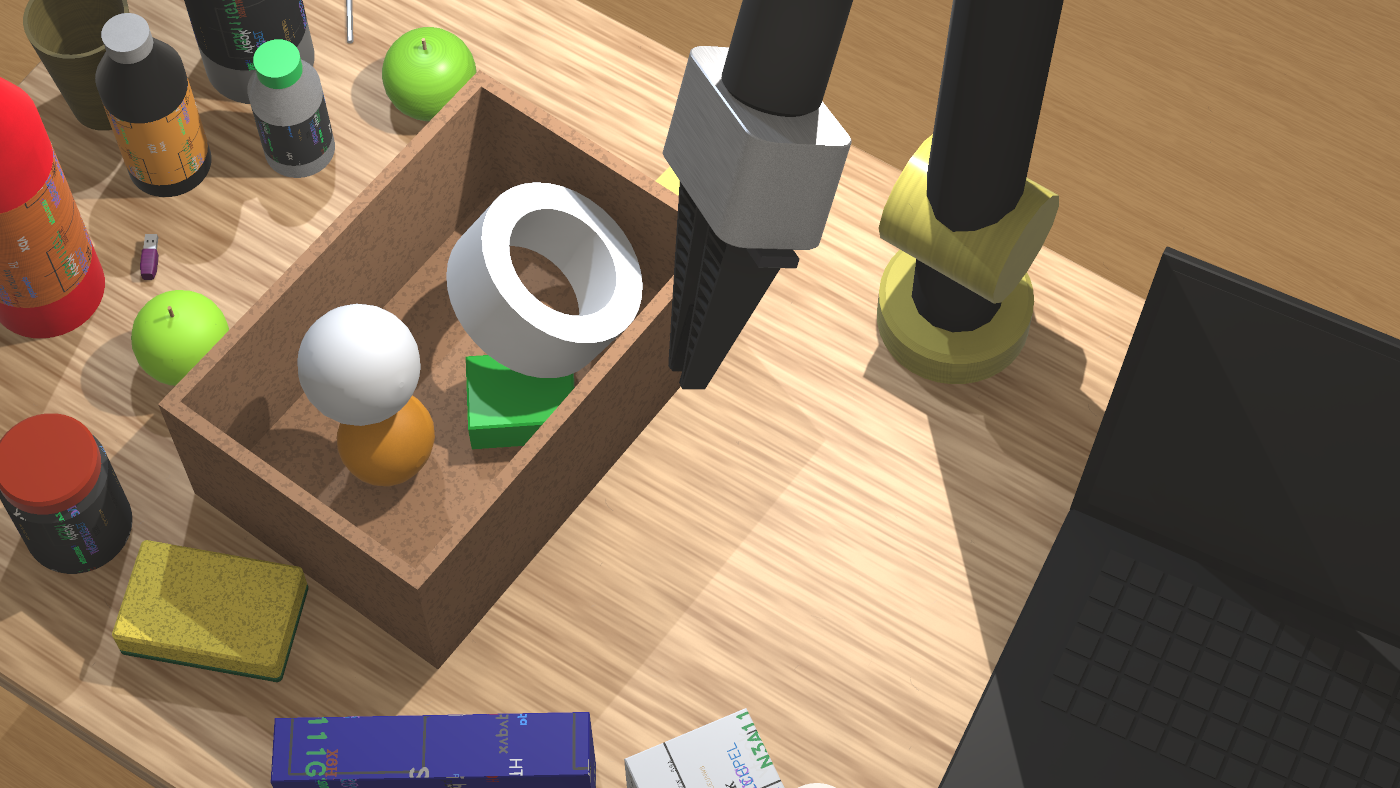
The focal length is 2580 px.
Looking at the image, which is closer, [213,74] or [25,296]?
[25,296]

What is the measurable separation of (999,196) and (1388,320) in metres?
1.255

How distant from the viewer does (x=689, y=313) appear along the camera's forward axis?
123.3 centimetres

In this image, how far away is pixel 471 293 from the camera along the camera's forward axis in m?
1.588

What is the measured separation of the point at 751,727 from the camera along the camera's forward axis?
4.665ft

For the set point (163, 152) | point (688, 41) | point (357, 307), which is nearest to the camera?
point (357, 307)

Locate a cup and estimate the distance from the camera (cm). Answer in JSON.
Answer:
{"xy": [68, 39], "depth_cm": 174.1}

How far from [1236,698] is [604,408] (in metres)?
0.418

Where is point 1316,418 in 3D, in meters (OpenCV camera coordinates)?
(0.358, 0.014, 1.497)

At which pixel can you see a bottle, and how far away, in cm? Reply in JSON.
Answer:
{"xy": [290, 111], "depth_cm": 167.8}

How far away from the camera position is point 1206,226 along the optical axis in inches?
106.28

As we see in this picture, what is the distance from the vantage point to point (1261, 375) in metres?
1.497

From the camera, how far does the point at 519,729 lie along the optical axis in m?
1.461

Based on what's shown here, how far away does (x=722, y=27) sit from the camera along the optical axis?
9.270 ft

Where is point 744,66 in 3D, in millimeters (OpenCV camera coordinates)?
(20, -145, 1144)

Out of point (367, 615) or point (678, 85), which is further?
point (678, 85)

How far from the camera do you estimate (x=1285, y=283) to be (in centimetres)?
266.6

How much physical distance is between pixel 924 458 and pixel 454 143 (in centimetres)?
36.0

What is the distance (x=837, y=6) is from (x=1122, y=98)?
170.3 centimetres
